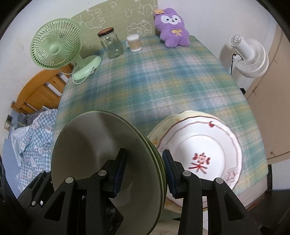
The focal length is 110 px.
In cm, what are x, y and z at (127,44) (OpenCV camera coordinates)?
(-7.4, -35.9, 41.1)

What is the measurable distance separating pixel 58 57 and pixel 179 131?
17.91 inches

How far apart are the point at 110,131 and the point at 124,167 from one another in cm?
3.8

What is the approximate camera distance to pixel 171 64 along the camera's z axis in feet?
1.15

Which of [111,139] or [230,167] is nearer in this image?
[111,139]

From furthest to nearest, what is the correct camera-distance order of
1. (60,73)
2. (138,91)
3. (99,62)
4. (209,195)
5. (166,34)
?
(60,73) > (99,62) > (166,34) > (138,91) > (209,195)

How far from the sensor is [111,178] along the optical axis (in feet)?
0.24

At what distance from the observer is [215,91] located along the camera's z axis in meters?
0.28

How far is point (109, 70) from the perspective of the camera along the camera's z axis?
39.6 cm

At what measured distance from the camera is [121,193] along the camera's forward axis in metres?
0.12

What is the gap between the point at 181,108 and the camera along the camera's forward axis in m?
0.28

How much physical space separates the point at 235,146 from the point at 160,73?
0.30 m

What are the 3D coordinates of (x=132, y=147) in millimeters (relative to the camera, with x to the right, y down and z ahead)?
(-12, 23, 107)

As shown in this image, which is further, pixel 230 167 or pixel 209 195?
pixel 230 167

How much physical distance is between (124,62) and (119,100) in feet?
0.64

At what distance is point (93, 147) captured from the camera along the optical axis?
0.13 metres

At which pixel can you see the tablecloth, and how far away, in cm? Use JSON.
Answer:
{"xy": [154, 87], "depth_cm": 31.9}

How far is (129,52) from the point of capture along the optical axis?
0.43 metres
